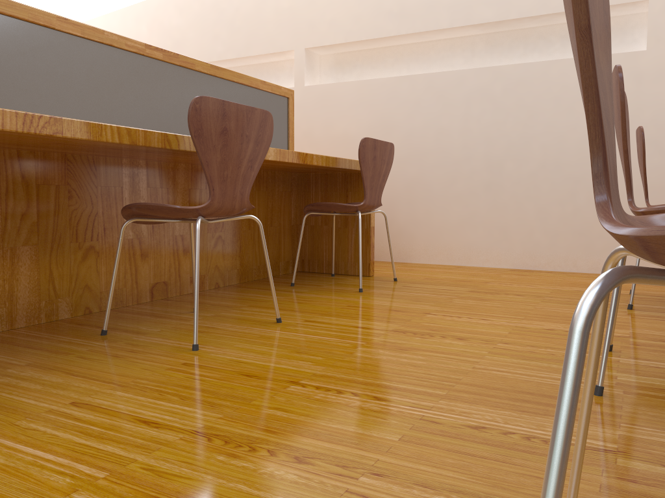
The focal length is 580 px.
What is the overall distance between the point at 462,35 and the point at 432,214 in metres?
1.18

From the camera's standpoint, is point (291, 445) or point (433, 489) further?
point (291, 445)

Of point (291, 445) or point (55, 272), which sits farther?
point (55, 272)

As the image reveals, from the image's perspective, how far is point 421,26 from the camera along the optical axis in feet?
11.9

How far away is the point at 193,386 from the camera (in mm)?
1252

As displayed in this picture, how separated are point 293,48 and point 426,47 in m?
0.94

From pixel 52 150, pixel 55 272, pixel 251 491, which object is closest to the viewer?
pixel 251 491

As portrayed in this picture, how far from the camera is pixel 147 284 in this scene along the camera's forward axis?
228 centimetres

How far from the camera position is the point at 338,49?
4060 millimetres

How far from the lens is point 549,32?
11.4ft

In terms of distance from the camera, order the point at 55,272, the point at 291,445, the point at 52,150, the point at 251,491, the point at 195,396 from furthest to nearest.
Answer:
1. the point at 55,272
2. the point at 52,150
3. the point at 195,396
4. the point at 291,445
5. the point at 251,491

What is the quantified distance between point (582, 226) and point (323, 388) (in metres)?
2.52

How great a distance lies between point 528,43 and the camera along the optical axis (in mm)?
3534

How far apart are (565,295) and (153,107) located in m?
1.90

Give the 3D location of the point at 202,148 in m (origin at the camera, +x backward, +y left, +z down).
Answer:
(-1.57, 0.36, -0.28)

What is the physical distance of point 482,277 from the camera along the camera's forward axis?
10.1ft

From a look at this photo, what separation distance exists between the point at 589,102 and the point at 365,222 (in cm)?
267

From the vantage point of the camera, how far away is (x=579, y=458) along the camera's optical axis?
68 centimetres

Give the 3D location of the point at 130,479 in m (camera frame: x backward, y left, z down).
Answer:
(-0.84, 0.29, 0.34)

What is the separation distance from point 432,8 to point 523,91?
0.79 metres

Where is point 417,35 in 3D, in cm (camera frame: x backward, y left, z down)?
(-370, -54, -138)

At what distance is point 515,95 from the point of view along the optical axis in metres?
3.38

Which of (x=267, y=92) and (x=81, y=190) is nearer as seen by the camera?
(x=81, y=190)
